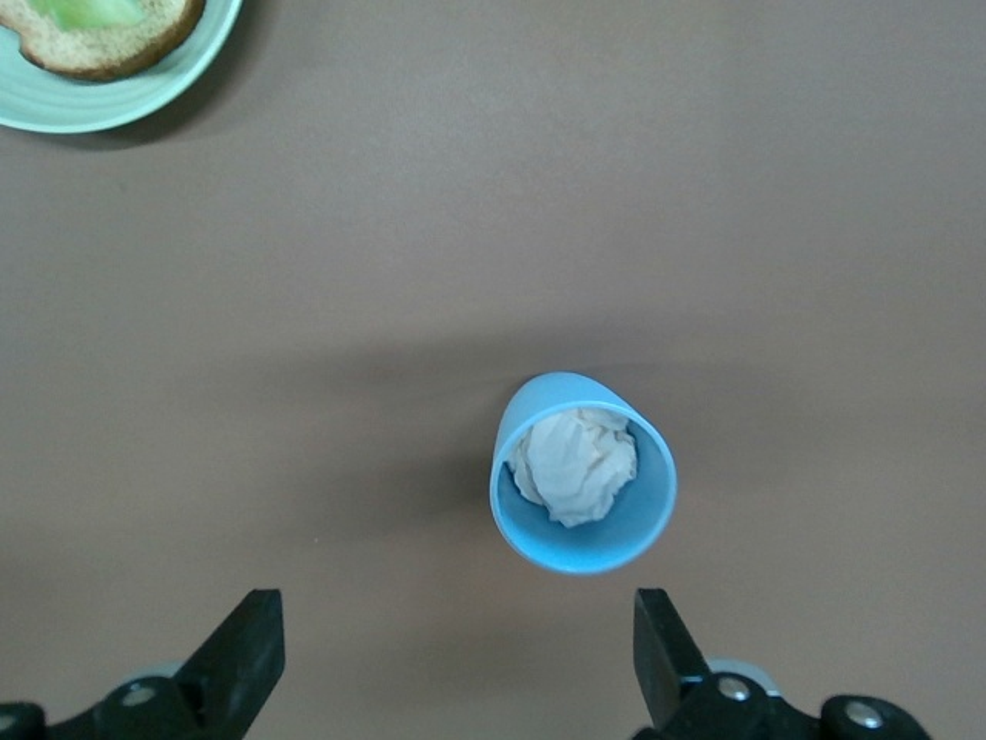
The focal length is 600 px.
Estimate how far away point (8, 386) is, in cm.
33.6
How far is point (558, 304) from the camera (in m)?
0.335
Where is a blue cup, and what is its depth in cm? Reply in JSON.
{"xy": [601, 546], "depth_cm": 27.6}
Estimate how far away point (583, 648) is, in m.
0.389
